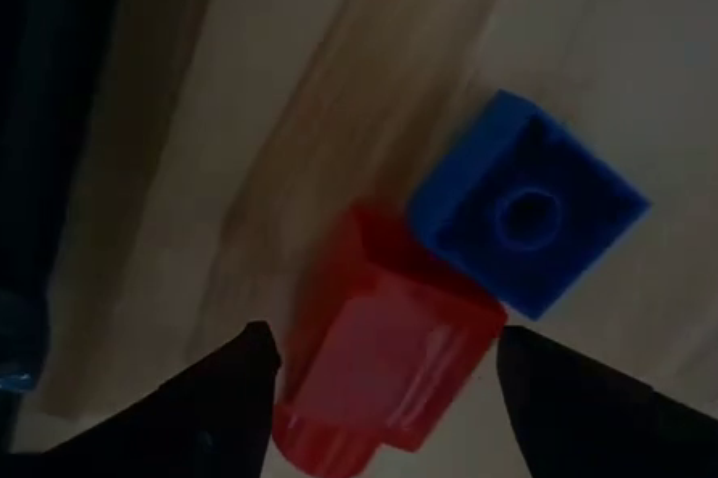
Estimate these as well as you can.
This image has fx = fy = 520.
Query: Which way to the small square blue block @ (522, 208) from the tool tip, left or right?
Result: right
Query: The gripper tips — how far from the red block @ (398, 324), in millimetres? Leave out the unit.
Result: 20
